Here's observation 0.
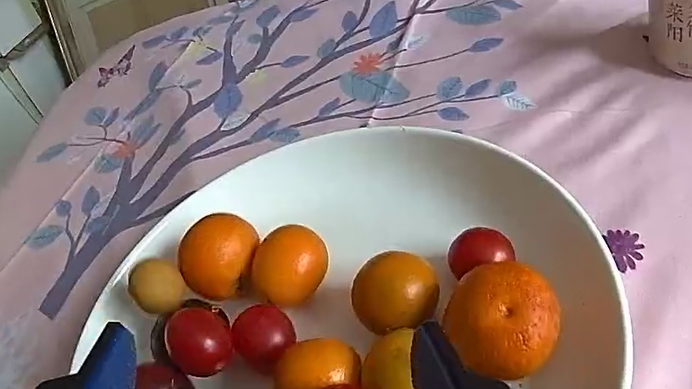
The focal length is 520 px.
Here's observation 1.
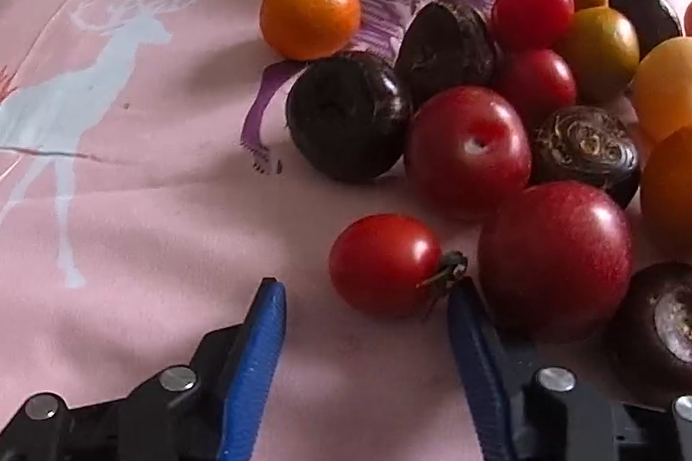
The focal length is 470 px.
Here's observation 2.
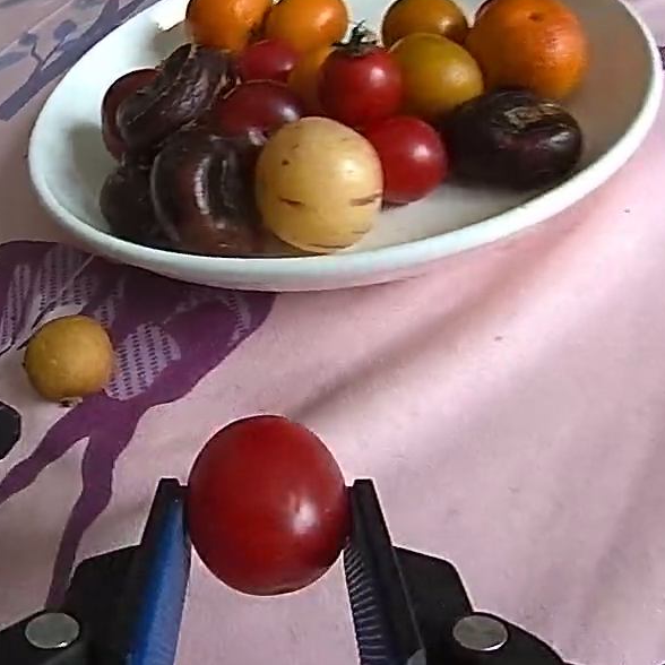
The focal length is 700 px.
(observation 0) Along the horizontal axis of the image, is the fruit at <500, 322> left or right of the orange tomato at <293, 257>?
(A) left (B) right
B

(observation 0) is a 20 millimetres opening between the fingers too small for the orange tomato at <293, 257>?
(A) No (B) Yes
B

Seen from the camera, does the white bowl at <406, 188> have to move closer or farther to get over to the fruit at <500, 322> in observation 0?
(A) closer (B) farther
A

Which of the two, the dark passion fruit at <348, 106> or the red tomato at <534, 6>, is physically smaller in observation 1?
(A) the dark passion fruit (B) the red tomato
B

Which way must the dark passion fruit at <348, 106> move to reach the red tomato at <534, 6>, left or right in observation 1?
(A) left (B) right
B

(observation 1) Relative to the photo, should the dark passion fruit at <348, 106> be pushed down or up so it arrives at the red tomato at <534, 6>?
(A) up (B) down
A

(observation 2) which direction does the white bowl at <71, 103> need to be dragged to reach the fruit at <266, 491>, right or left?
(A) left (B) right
B

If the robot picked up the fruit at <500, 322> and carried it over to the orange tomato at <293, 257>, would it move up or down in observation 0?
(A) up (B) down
A

